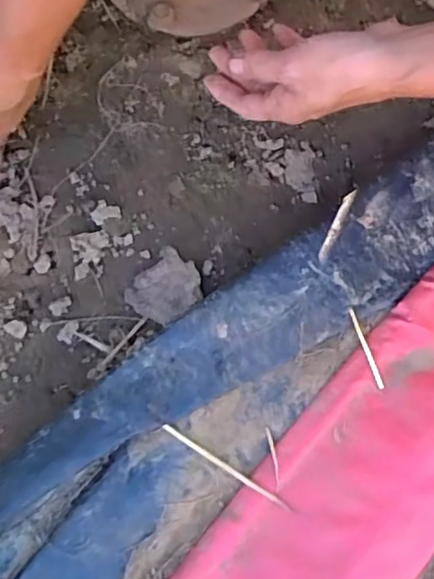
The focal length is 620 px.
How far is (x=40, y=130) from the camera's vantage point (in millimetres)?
493

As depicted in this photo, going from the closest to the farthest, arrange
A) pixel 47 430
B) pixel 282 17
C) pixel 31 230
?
pixel 47 430 → pixel 31 230 → pixel 282 17

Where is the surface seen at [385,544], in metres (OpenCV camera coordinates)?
(0.106, 0.155, 0.392)

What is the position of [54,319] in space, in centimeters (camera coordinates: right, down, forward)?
(-11.0, 1.8, 45.6)

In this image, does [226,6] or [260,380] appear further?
[226,6]

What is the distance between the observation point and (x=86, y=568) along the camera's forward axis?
40.3cm

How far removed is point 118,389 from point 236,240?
13.4 centimetres

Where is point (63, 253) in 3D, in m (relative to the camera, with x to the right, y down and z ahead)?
(-0.108, -0.029, 0.467)

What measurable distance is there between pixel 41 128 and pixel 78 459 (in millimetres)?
250

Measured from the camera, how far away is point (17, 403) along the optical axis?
447 millimetres

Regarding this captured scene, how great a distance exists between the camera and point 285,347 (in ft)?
1.405

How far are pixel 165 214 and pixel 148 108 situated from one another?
0.091 metres

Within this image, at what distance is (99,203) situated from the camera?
462 mm

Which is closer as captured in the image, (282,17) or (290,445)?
(290,445)

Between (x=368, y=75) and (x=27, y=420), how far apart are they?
31.3 centimetres

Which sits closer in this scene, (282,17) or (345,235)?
(345,235)

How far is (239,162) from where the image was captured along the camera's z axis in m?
0.478

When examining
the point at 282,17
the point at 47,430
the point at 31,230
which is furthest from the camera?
the point at 282,17

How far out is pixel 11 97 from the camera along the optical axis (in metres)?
0.397

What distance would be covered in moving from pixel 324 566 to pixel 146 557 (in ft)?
0.354

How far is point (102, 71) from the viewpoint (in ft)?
1.652

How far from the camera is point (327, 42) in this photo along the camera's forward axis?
0.352 meters

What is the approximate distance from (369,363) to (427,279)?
7.5 centimetres
